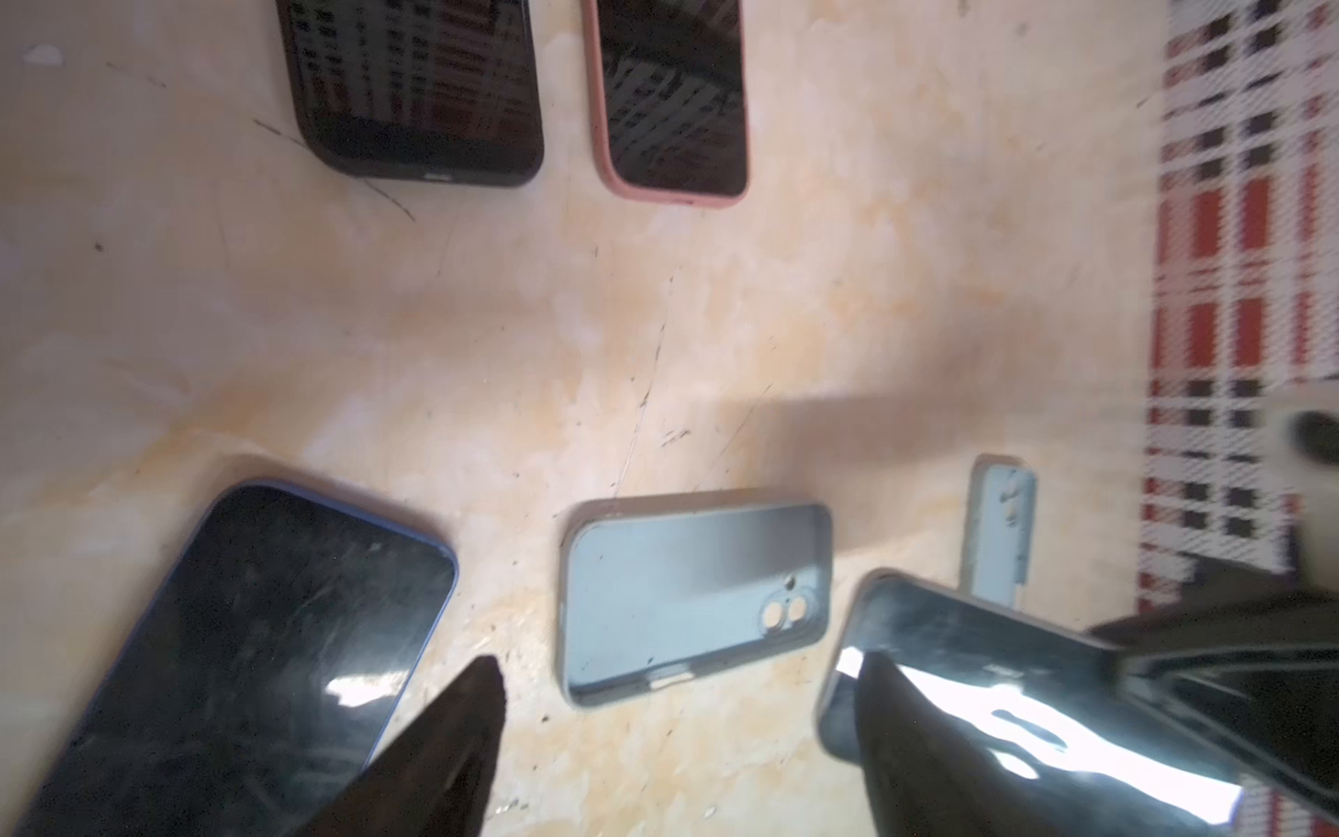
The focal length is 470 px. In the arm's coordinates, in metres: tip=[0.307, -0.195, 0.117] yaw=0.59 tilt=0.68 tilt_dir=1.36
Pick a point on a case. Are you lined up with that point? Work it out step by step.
Case: pixel (687, 593)
Going straight down, the gripper lands at: (536, 547)
Error right in the image ~ 0.071 m
Error up in the image ~ -0.031 m
Image right, in the arm's axes = (cos(yaw), sin(yaw)) = (cos(0.59), sin(0.59)) = (0.831, 0.556)
Image up, in the arm's axes = (-sin(yaw), cos(yaw)) = (-0.556, 0.831)
Move = error right * image right + error up * image up = 0.071 * (0.831, 0.556) + (-0.031) * (-0.556, 0.831) = (0.076, 0.014) m
Goal = tip + move = (0.307, -0.195) + (0.076, 0.014) = (0.383, -0.181) m
Length of the move = sqrt(0.076**2 + 0.014**2) = 0.077 m
Lined up (within 0.02 m)? 0.077 >= 0.02, so no
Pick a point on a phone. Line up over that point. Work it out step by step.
Phone: pixel (1014, 674)
Going straight down, the gripper lands at: (536, 547)
Error right in the image ~ 0.142 m
Error up in the image ~ -0.037 m
Image right, in the arm's axes = (cos(yaw), sin(yaw)) = (cos(0.59), sin(0.59)) = (0.831, 0.556)
Image up, in the arm's axes = (-sin(yaw), cos(yaw)) = (-0.556, 0.831)
Move = error right * image right + error up * image up = 0.142 * (0.831, 0.556) + (-0.037) * (-0.556, 0.831) = (0.139, 0.048) m
Goal = tip + move = (0.307, -0.195) + (0.139, 0.048) = (0.446, -0.147) m
Length of the move = sqrt(0.139**2 + 0.048**2) = 0.147 m
Lined up before moving (within 0.02 m)? 0.147 >= 0.02, so no
